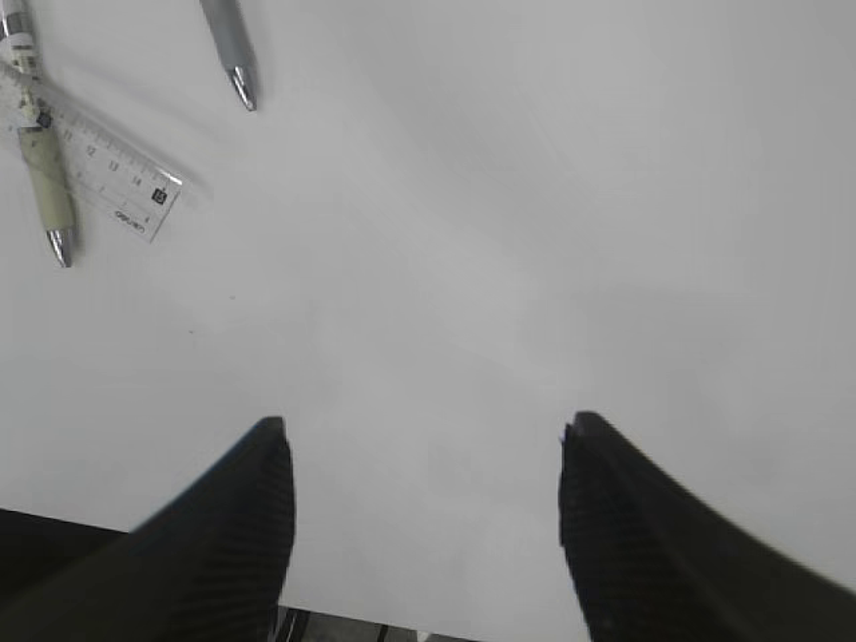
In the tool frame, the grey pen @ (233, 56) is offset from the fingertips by 3 inches left, 2 inches up and 6 inches forward.
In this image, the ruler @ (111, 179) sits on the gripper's left.
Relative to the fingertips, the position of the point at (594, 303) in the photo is higher.
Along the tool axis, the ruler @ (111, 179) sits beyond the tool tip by 6 inches.
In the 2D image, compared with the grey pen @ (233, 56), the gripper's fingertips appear lower.
